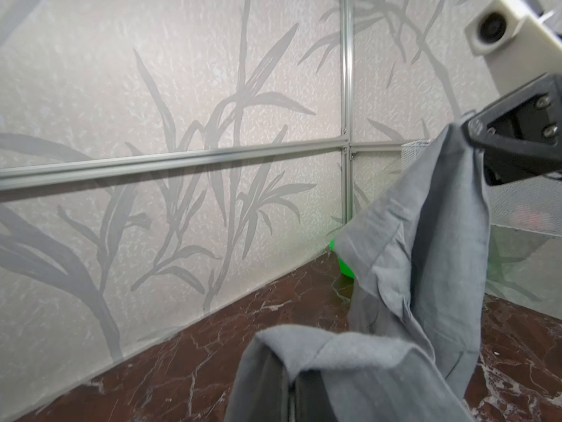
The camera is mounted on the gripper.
Can you tell how far the spot at column 311, row 39 is from the camera? Use centimetres.

73.8 centimetres

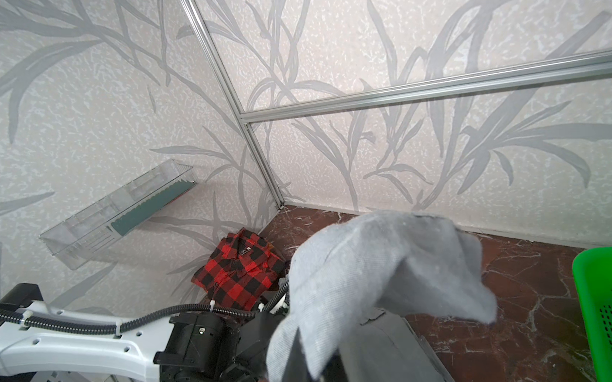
Can you tell how far the spot at column 237, row 212 is from the camera? Use centimetres.

102.5 centimetres

